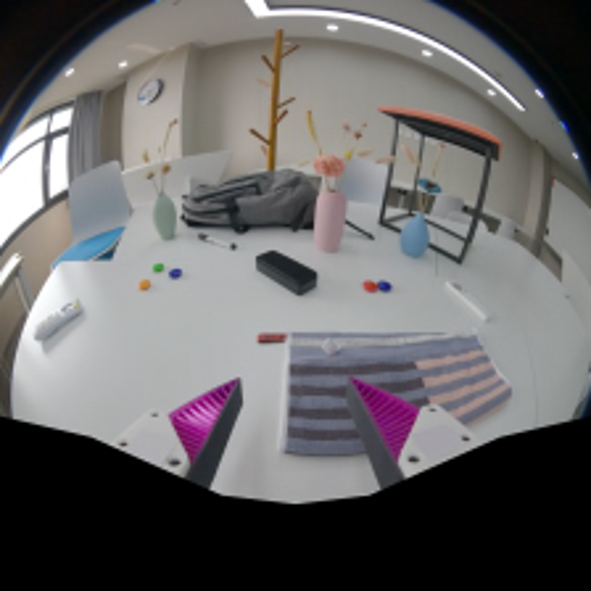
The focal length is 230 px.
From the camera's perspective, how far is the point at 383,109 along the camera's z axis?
500 mm

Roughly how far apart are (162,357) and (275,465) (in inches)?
8.38

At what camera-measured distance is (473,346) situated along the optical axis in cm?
30.2

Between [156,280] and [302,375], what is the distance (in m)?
0.372

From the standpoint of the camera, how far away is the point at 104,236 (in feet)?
2.613

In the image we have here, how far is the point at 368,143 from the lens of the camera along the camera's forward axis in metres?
2.083

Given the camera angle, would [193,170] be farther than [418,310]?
Yes

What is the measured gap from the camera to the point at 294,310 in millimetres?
387

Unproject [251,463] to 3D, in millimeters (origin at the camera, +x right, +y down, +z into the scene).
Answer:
(-45, 171, 185)

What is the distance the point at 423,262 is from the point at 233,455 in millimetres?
632

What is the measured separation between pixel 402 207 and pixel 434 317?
2.384 m

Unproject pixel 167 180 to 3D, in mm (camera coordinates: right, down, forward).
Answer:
(-911, -809, 1303)

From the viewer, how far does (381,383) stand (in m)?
0.262

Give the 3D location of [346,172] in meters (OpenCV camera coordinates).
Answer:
(0.349, -0.833, 1.397)

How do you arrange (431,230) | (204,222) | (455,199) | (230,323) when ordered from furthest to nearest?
(455,199) → (431,230) → (204,222) → (230,323)

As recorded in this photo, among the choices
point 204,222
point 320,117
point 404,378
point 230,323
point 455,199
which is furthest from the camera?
point 320,117

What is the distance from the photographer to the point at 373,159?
2.187 metres

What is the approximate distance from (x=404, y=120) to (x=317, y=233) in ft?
1.637

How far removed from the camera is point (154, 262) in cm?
49.9

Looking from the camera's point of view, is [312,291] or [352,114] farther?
[352,114]

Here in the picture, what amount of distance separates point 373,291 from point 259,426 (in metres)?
0.327

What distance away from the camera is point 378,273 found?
51.0 cm

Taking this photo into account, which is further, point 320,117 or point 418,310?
point 320,117
